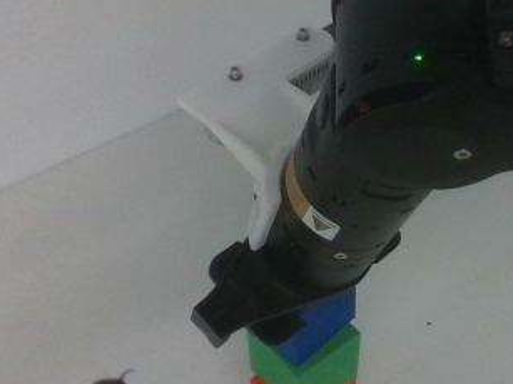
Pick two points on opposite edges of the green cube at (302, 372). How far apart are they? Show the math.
Actual size: about 6.1 cm
Edge pixels: (259, 377), (356, 368)
Apparent size = sqrt((356 - 259)^2 + (377 - 368)^2) = 97 px
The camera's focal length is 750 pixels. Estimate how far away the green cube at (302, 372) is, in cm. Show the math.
Depth = focal length * actual size / apparent size = 750 * 6.1 / 97 = 47.2 cm
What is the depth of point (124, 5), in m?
0.64
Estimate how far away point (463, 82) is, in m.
0.21
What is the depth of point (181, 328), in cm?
57.4
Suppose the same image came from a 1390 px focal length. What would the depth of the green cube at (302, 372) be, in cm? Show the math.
Depth = focal length * actual size / apparent size = 1390 * 6.1 / 97 = 87.4 cm
